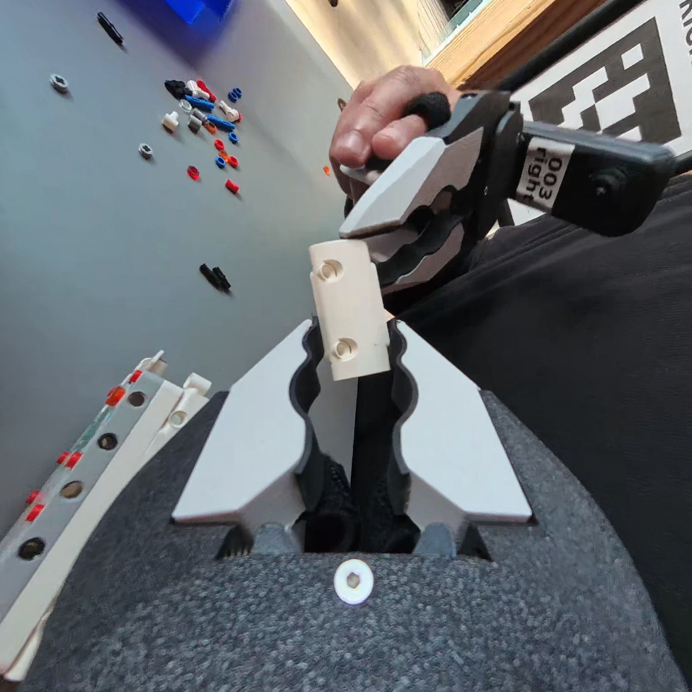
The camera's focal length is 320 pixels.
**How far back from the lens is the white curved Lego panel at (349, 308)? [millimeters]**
133 millimeters

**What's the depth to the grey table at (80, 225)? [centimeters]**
18.4 centimeters

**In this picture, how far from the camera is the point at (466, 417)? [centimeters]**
8.3 centimeters

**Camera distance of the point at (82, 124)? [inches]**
8.0 inches

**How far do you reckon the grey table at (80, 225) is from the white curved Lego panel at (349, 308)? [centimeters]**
16.2 centimeters

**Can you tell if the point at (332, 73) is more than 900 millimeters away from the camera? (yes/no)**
no

